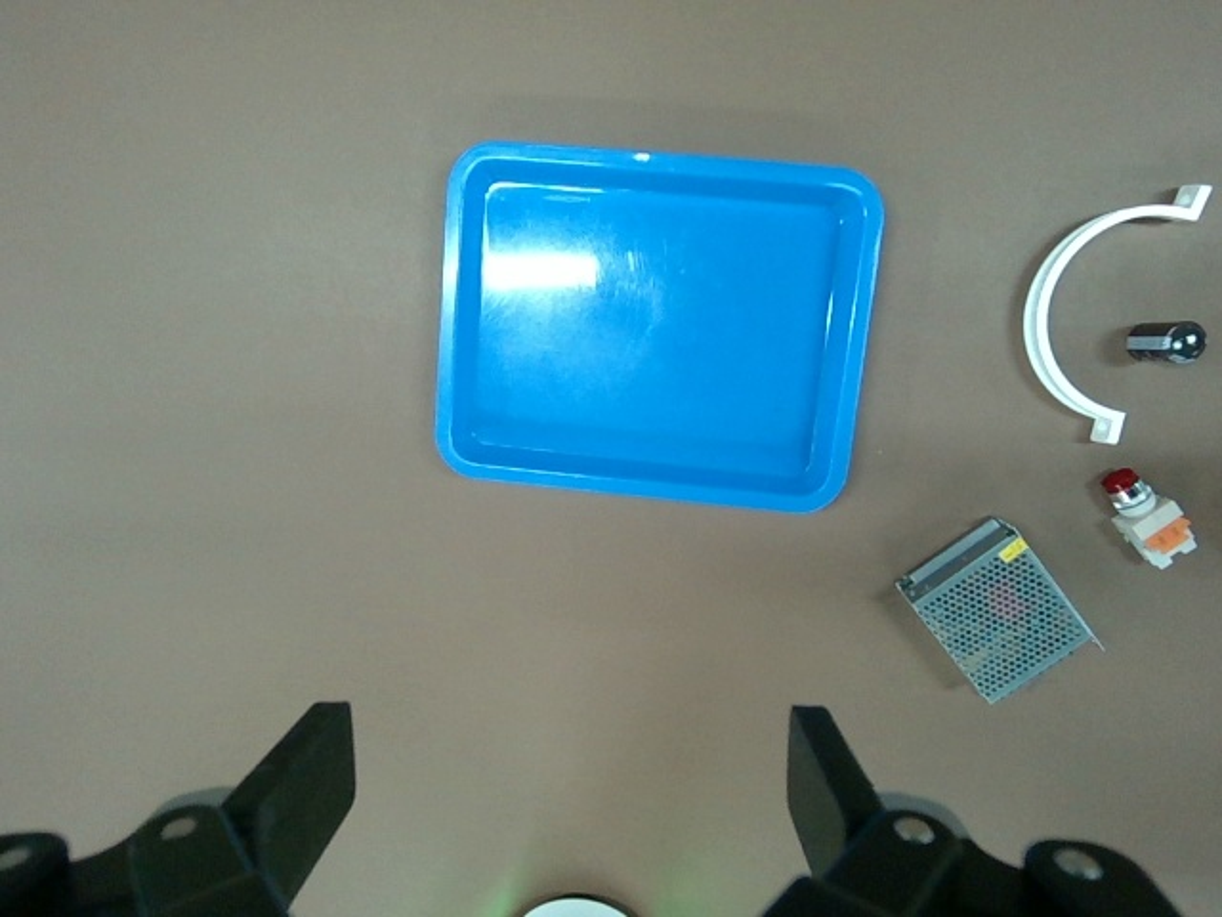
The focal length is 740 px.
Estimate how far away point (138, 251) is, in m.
0.63
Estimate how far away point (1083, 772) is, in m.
0.64
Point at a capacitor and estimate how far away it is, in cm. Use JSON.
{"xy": [1177, 342], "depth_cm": 53.1}
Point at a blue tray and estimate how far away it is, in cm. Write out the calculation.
Position in the image: (655, 314)
Edge pixels: (442, 305), (864, 343)
Size in pixels = √((864 − 442)² + (343 − 305)²) = 424 px
Real size ≈ 33.2 cm
Depth = focal length × real size ÷ size in pixels = 740 × 33.2 ÷ 424 = 57.9 cm
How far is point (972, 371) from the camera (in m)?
0.59
